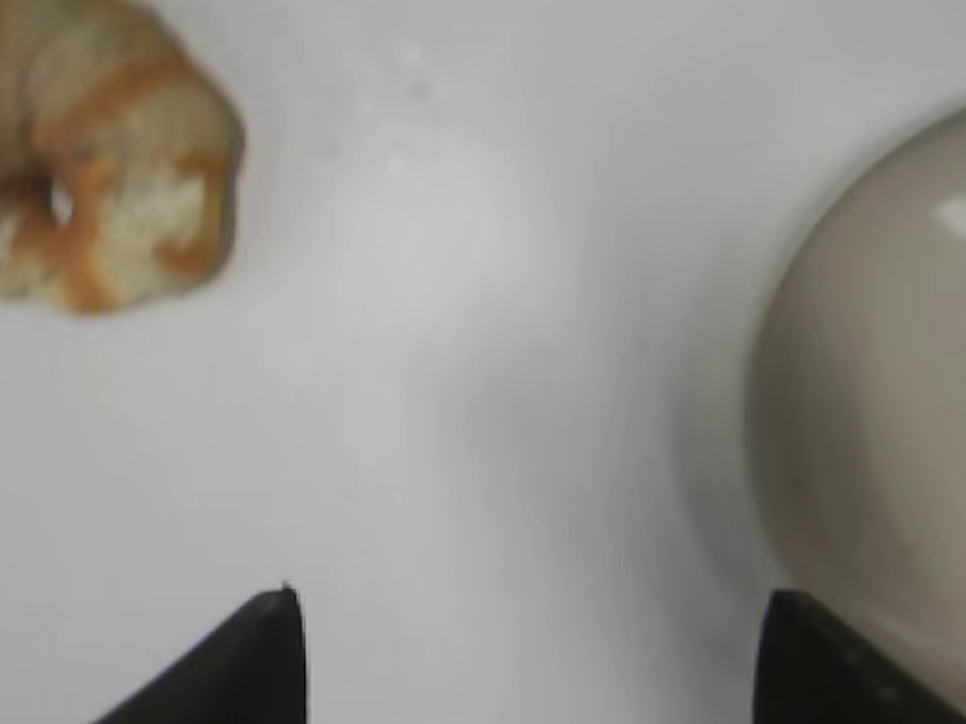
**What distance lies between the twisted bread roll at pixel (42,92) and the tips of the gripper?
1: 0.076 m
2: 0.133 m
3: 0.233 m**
3

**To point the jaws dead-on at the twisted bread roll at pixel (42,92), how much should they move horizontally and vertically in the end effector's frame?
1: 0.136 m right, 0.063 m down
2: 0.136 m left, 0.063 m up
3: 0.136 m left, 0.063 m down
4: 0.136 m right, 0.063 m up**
2

